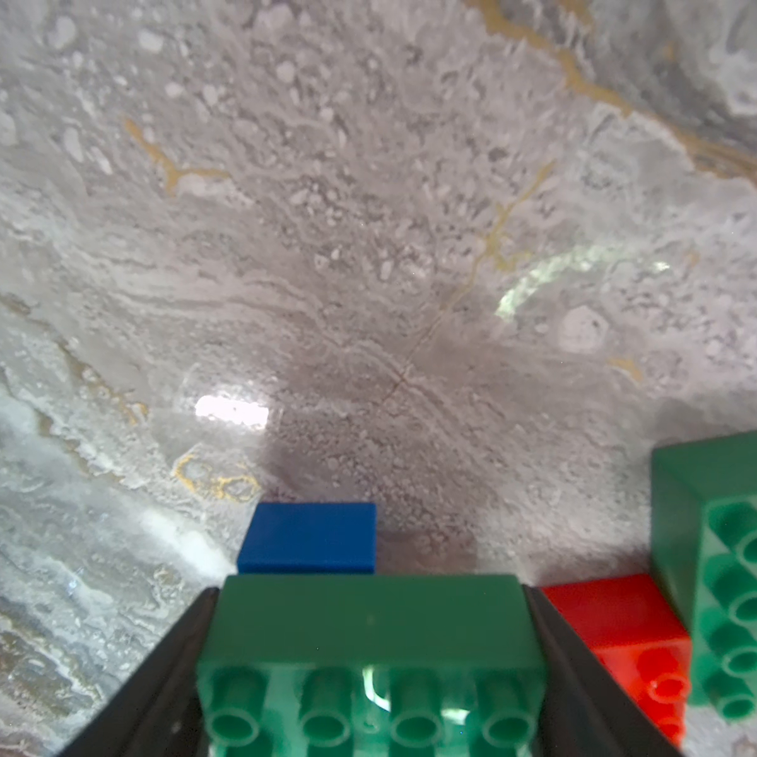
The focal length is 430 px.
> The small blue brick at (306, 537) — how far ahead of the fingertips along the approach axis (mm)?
12
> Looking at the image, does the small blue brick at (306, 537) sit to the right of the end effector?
No.
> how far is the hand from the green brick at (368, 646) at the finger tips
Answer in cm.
1.8
